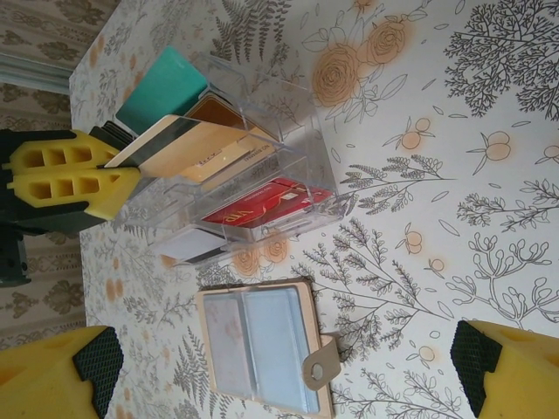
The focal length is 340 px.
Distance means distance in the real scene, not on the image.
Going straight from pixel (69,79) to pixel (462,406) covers 86.6 cm.
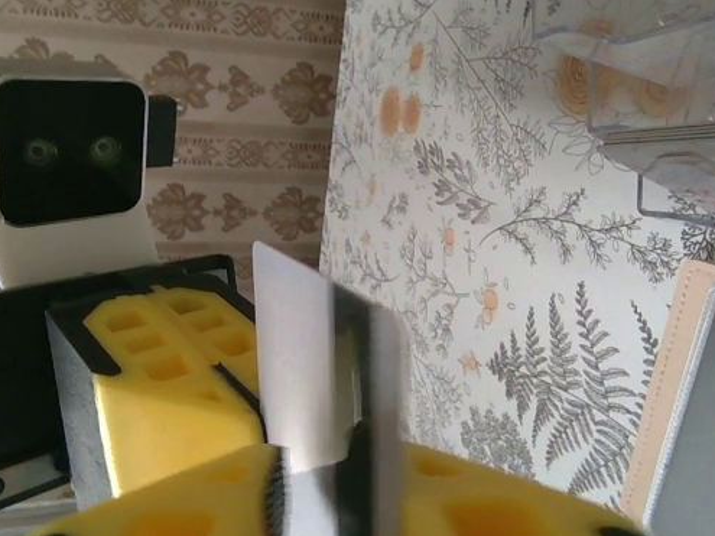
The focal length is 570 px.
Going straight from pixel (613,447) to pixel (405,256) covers 21.5 cm.
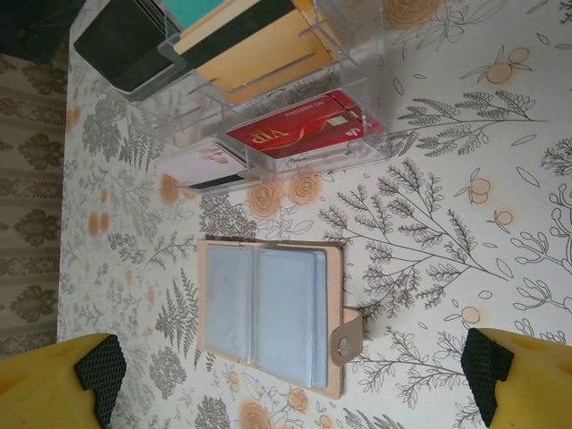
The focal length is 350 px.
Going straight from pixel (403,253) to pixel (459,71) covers 10.9 cm.
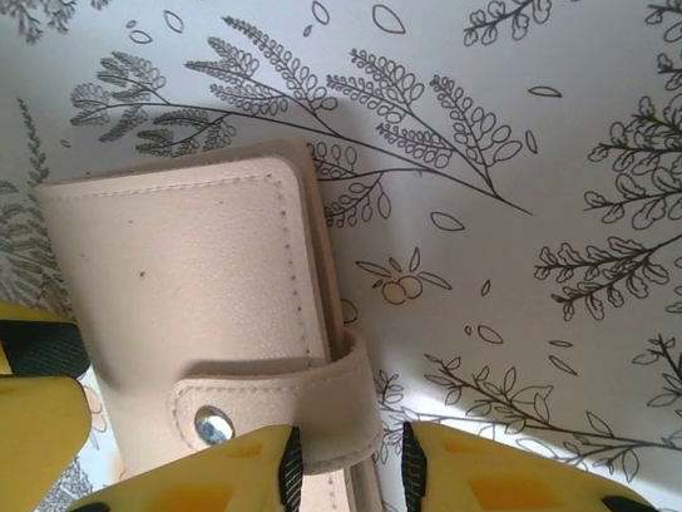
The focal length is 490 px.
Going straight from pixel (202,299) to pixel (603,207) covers 7.4 cm.
